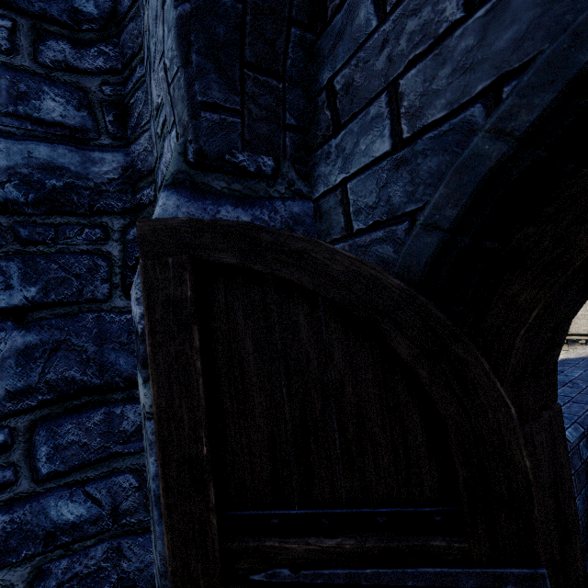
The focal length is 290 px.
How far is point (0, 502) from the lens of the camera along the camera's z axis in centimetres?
176

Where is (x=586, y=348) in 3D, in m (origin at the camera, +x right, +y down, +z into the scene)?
(5.53, 1.03, 5.55)

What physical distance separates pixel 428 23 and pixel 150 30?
183cm

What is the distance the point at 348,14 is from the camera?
0.95m

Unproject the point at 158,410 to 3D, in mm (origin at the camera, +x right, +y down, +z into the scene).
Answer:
(-320, 274, 694)

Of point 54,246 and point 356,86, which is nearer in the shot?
point 356,86

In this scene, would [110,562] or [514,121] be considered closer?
[514,121]

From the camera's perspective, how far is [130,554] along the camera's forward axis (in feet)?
6.70

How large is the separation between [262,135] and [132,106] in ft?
5.68

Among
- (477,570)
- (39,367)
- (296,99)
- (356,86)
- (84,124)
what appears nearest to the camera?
(477,570)

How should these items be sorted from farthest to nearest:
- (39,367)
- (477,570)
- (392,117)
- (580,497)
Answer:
(580,497) > (39,367) > (392,117) > (477,570)

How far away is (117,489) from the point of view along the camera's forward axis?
6.75 ft

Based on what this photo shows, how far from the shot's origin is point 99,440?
2.04 metres

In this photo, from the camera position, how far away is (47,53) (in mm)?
2105

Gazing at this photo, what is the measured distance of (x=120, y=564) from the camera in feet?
6.66

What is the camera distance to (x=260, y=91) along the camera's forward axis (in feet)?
3.45

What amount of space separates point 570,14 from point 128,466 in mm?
2845

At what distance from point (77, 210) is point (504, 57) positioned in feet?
8.18

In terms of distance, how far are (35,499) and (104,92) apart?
284cm

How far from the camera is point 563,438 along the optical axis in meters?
0.88

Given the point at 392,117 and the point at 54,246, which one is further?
the point at 54,246

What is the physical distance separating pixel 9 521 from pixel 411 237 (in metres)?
2.72

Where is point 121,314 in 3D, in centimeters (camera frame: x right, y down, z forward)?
(-125, 15, 213)
